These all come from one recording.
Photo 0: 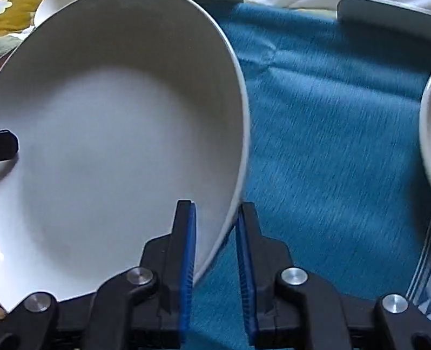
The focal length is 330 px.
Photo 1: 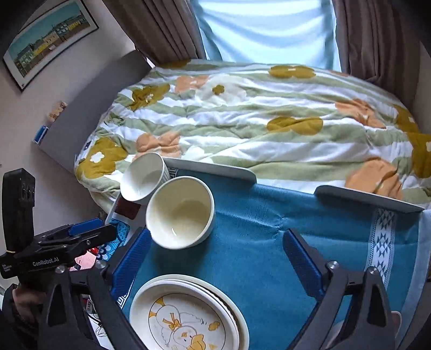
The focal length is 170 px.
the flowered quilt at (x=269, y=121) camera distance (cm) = 59
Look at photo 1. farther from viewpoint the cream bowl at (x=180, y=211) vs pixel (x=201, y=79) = pixel (x=201, y=79)
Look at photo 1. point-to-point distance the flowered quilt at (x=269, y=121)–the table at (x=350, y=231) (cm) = 52
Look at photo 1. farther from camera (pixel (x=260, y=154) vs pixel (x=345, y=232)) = pixel (x=260, y=154)
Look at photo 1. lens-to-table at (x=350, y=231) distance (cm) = 19
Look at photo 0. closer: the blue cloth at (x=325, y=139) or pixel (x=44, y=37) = pixel (x=44, y=37)
